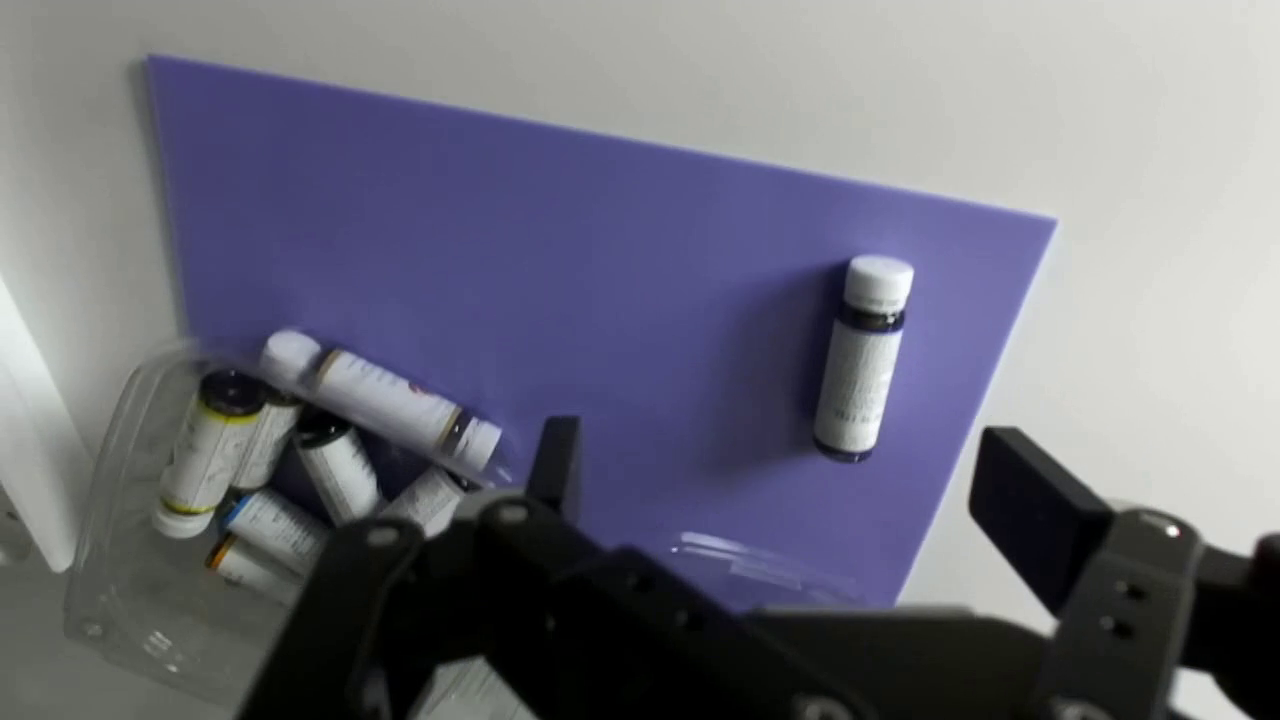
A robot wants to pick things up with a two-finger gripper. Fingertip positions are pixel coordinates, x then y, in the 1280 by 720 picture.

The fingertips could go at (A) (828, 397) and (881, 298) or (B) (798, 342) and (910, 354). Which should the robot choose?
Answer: B

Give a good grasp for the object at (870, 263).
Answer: [[794, 344], [913, 355]]

